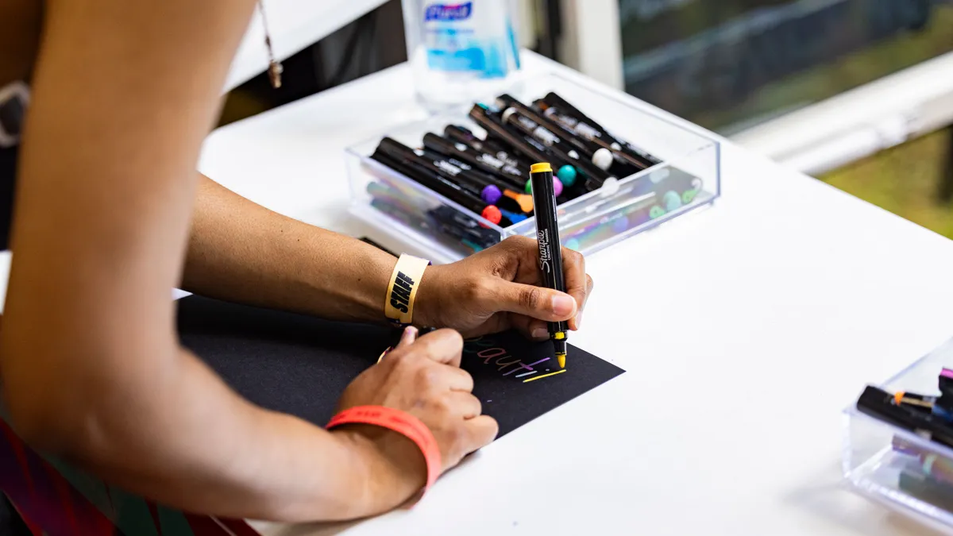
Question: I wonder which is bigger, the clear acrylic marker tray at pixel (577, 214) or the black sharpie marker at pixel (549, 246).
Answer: The clear acrylic marker tray

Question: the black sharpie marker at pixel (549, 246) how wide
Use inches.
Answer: 0.5 in

